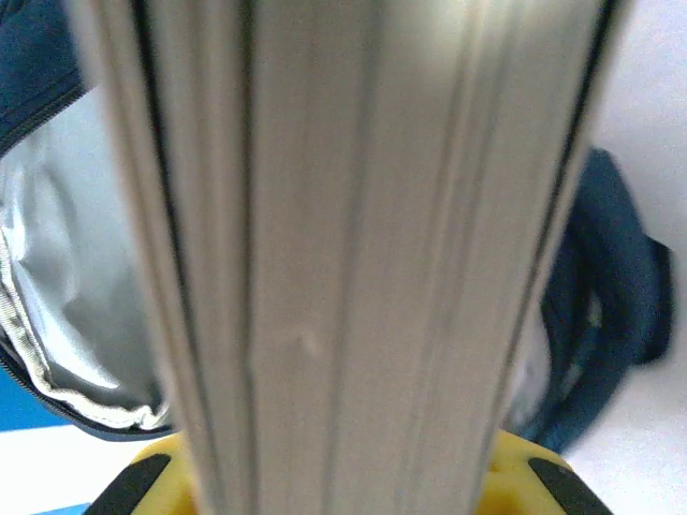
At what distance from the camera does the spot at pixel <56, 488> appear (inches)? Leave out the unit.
26.8
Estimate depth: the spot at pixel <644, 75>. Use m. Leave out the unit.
0.255
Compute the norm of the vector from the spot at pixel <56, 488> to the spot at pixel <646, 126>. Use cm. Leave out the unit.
90.3
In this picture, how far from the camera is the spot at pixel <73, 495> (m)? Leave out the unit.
0.696
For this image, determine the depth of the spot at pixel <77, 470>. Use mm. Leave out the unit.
705
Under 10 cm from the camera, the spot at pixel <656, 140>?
No.
